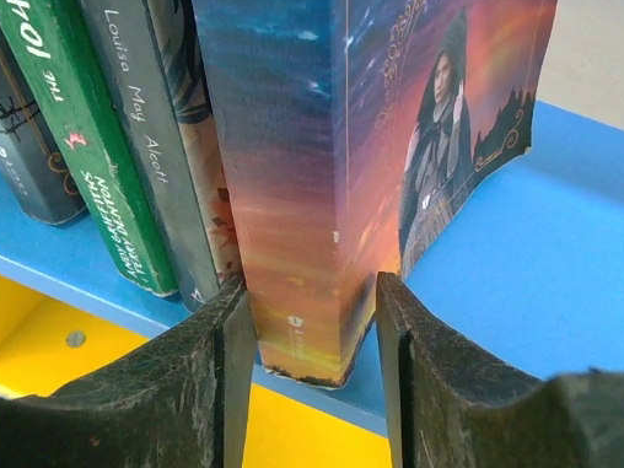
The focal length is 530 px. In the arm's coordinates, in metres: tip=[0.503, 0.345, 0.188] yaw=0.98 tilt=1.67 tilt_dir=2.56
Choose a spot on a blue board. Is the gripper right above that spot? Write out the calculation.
Blue board: pixel (623, 258)
Where the gripper would land: (315, 281)
Offset right in the picture ≈ 0.131 m
Offset up in the picture ≈ 0.047 m
Picture right, in the arm's axes = (cos(yaw), sin(yaw)) = (cos(0.98), sin(0.98)) = (0.557, 0.830)
Picture up, in the arm's axes = (-sin(yaw), cos(yaw)) = (-0.830, 0.557)
Move = offset right * picture right + offset up * picture up = 0.131 * (0.557, 0.830) + 0.047 * (-0.830, 0.557) = (0.034, 0.135) m
New position = tip + move = (0.503, 0.345) + (0.034, 0.135) = (0.537, 0.480) m
Distance to move = sqrt(0.034^2 + 0.135^2) = 0.139 m
Lined up (within 0.02 m)? 0.139 >= 0.02, so no
